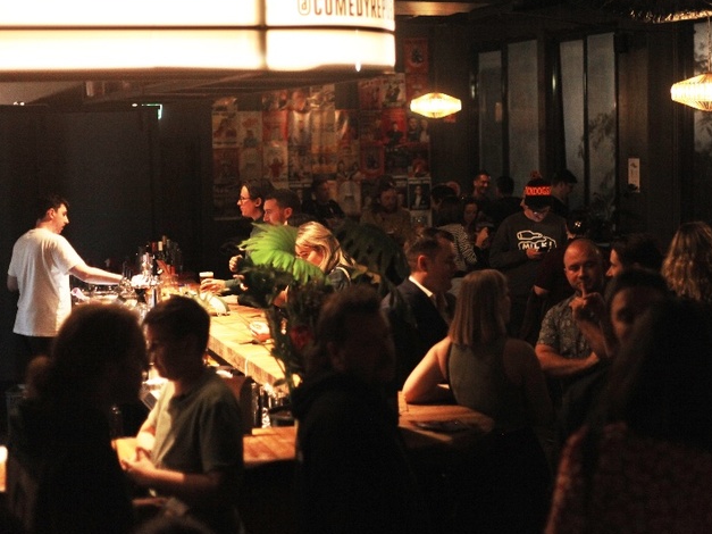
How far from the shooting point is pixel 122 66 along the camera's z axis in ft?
9.76

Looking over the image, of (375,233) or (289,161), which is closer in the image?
(375,233)

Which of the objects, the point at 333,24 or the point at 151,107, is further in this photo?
the point at 151,107

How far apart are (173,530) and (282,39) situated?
154 cm

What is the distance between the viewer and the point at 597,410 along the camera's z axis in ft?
9.70

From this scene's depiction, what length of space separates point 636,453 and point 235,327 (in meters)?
4.58

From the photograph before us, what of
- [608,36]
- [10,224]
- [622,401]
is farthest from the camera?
[608,36]

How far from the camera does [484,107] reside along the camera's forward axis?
16993 millimetres

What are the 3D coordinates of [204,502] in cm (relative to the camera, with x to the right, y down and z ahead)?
(-37, 58, 325)

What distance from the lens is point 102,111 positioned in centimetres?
991

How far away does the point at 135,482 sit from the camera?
3361 mm

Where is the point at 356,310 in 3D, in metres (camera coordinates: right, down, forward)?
(0.00, 0.11, 3.20)

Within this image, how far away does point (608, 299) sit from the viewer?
173 inches

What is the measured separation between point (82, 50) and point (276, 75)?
1137 mm

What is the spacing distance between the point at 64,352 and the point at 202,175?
8.37m

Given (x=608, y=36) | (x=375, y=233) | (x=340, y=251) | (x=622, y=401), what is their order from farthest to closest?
(x=608, y=36) → (x=340, y=251) → (x=375, y=233) → (x=622, y=401)

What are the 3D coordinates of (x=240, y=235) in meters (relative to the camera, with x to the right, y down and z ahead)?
(-1.17, -0.32, 13.29)

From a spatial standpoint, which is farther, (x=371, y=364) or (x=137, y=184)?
(x=137, y=184)

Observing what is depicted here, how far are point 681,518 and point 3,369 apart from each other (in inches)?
286

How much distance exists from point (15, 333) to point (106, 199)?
1.51 m

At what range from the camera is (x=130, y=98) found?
8440 mm

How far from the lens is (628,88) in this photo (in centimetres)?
1349

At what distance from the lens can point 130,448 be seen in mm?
4265
